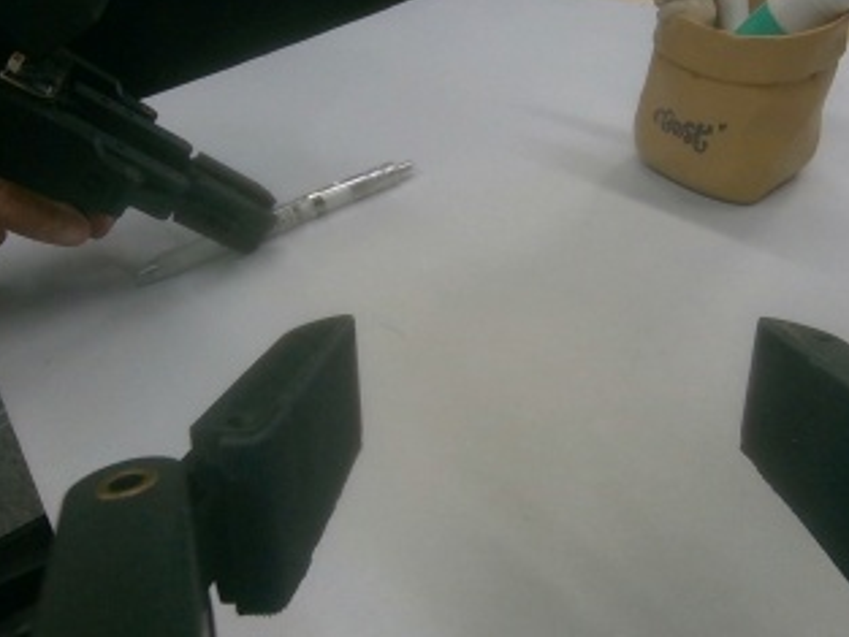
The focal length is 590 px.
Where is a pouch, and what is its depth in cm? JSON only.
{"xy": [728, 115], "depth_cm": 24.7}
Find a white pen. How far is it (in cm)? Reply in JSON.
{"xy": [313, 204], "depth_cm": 30.2}
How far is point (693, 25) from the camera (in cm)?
23.9
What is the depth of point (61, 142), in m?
0.21
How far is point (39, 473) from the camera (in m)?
0.20
